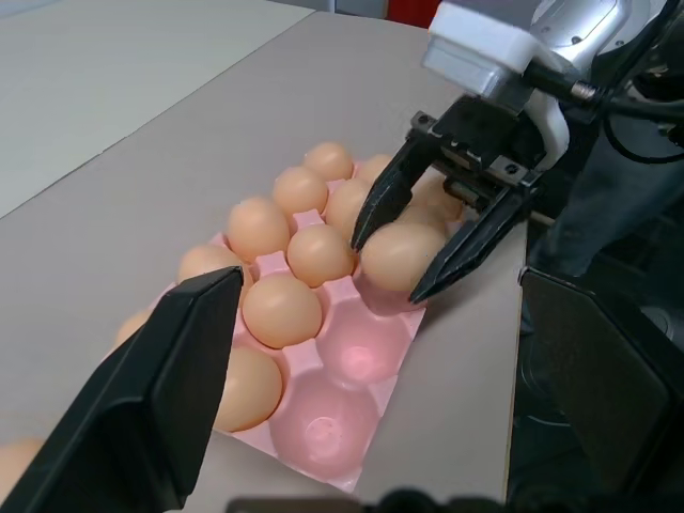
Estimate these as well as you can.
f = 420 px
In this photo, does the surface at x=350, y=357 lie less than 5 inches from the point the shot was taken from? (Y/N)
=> N
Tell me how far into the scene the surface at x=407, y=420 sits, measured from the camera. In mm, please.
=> 219 millimeters
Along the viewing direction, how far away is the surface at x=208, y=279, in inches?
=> 3.4 inches
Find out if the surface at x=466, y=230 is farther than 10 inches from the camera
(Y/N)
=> N
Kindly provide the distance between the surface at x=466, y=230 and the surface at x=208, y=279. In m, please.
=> 0.154 meters
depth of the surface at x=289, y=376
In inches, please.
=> 7.8 inches
